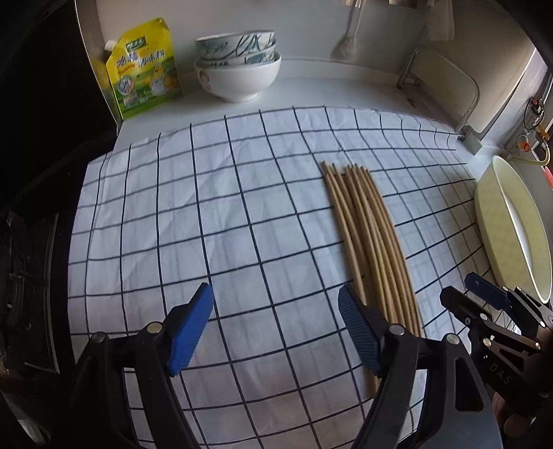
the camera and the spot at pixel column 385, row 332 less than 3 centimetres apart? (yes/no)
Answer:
no
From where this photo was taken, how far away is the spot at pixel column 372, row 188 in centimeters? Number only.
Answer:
23
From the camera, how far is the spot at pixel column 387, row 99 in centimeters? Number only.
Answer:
36
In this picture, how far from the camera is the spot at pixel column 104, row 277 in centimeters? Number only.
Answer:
16
